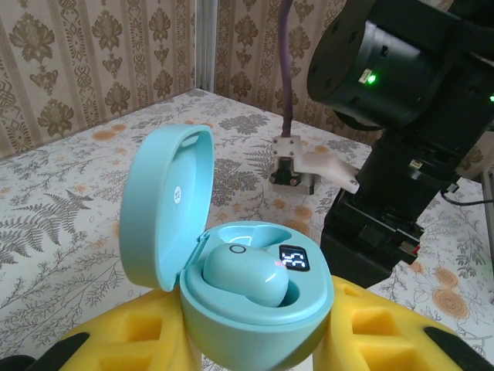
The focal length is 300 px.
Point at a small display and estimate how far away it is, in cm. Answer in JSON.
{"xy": [292, 255], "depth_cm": 8.8}
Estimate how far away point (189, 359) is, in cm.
6.9
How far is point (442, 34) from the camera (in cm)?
16.3
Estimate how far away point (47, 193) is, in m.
0.426
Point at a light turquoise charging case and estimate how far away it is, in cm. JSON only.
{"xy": [244, 335], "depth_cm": 6.1}
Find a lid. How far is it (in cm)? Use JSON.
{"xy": [157, 256], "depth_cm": 5.9}
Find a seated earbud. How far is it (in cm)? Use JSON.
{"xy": [241, 270], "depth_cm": 6.8}
